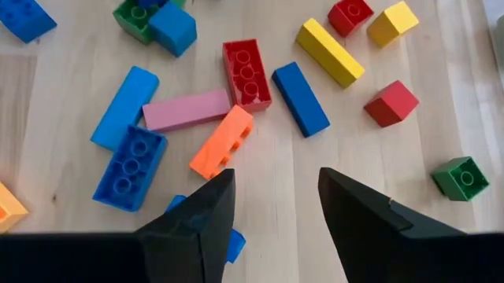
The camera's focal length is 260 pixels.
Input: Quick check: is the blue bar at (300,99) less than 0.5 inches wide? (Y/N)
Output: N.
Input: From the blue bar at (300,99), in which camera directions and by how much does the orange block at (222,141) lie? Left/right, up/down, forward/back please.
Output: Left 2.8 inches, down 1.6 inches, back 1.4 inches.
Input: Which way across the photo must the blue bar at (300,99) be dragged so that it reaches the pink bar at (187,110)? Answer right or left.
Output: Left.
